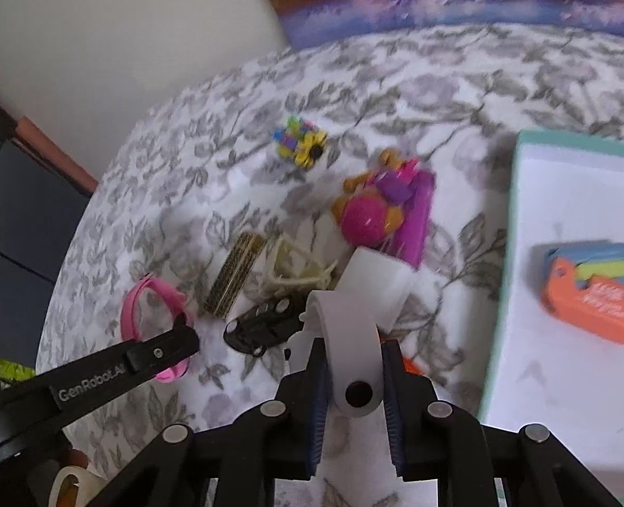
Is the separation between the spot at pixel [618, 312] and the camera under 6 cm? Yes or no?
no

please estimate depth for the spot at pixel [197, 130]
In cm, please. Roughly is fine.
46 cm

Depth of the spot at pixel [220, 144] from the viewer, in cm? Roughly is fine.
40 cm

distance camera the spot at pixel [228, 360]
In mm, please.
245 mm

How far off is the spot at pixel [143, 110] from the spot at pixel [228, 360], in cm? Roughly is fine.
80 cm

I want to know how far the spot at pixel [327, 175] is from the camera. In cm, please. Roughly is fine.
28 cm

